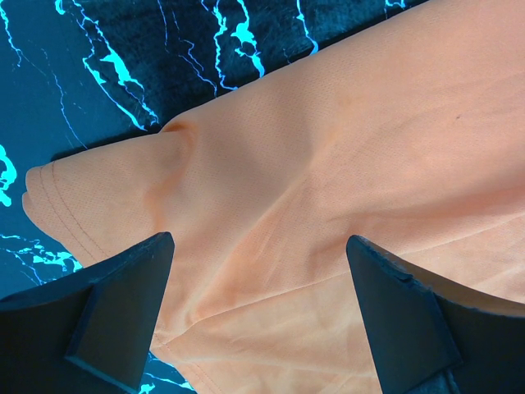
Would a 5 centimetres advance of the TCP along its approach vector fall short of the orange cloth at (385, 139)? Return a boolean.
=> true
how much left or right till im lined up with the orange cloth
I need it in centimetres. Use signs: + is left.
=> -7.2
